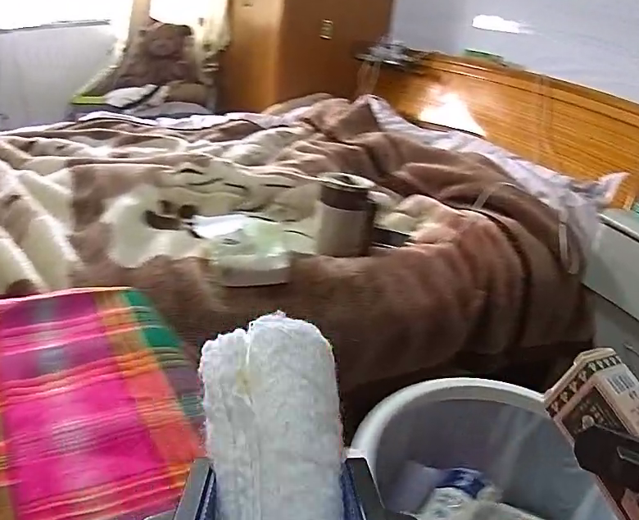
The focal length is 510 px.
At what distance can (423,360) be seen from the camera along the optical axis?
0.766 m

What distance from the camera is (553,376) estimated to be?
1.022m

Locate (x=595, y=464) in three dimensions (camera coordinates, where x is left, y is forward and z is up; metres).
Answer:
(-0.104, 0.156, -0.071)

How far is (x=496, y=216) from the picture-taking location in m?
0.996

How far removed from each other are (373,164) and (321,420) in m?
1.262

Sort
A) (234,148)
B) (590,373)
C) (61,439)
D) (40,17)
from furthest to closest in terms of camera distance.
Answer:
1. (40,17)
2. (234,148)
3. (61,439)
4. (590,373)

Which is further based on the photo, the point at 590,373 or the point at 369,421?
the point at 369,421

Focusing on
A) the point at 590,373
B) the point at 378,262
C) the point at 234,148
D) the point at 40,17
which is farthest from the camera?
the point at 40,17

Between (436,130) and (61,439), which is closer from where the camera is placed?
(61,439)

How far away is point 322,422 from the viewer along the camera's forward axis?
11.2 cm

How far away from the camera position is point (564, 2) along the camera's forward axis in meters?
1.378

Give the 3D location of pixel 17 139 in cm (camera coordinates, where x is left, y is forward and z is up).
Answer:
(78.8, 115.4, 35.5)

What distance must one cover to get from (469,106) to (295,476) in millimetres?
1762

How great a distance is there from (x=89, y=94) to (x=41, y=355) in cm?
220.0

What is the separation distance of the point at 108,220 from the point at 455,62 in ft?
4.712

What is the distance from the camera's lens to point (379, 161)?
1.332m

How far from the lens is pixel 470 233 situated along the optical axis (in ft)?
2.868

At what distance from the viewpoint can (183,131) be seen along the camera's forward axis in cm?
149.6

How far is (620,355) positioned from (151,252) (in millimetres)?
886

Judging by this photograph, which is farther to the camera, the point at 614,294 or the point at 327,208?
the point at 614,294

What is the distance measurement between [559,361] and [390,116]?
3.622 feet

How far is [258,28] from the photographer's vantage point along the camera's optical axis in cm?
210.9

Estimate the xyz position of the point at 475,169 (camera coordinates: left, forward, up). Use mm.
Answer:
(-350, 1093, 211)
